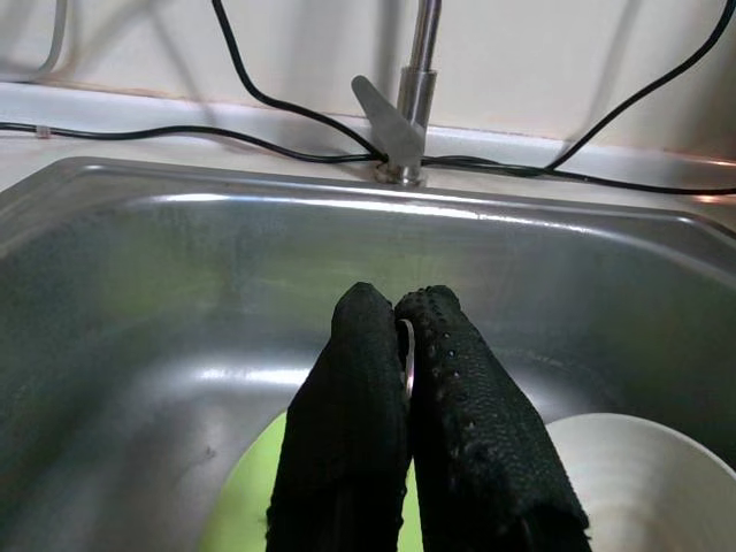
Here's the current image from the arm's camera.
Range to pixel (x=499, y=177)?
about 43.4cm
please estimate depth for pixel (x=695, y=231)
about 37.8cm
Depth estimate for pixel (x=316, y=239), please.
about 35.7cm
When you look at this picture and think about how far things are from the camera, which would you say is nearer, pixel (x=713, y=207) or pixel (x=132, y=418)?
pixel (x=132, y=418)
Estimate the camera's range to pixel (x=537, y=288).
about 38.8cm
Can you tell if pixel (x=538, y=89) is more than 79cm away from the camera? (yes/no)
no
